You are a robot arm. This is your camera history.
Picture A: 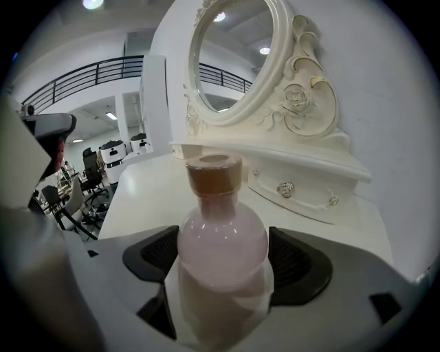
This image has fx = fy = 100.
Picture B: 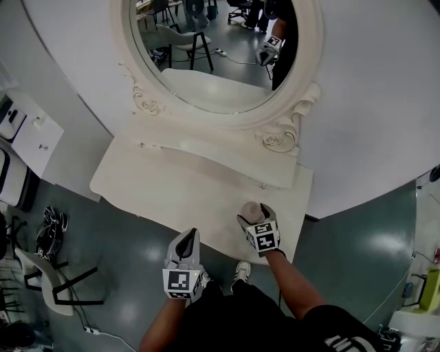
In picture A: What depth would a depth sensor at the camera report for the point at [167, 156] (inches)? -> The distance between the camera and the point at [167, 156] comes out to 24.4 inches.
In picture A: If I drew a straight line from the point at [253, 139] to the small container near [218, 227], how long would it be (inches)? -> From the point at [253, 139] to the small container near [218, 227] it is 11.1 inches.
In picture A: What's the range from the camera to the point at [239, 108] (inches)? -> The estimated depth of the point at [239, 108] from the camera is 10.7 inches.
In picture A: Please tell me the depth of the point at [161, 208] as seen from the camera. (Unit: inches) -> The camera sees the point at [161, 208] at a depth of 7.3 inches.
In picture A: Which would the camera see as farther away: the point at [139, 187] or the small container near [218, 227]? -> Comparing the small container near [218, 227] and the point at [139, 187], the more distant object is the point at [139, 187].
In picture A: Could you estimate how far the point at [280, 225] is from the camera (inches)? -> Measured from the camera, the point at [280, 225] is 5.0 inches away.
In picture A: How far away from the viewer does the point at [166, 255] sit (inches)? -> The point at [166, 255] lies at roughly 2.4 inches from the camera.
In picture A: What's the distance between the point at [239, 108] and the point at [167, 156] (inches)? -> The point at [239, 108] and the point at [167, 156] sit about 20.9 inches from each other.
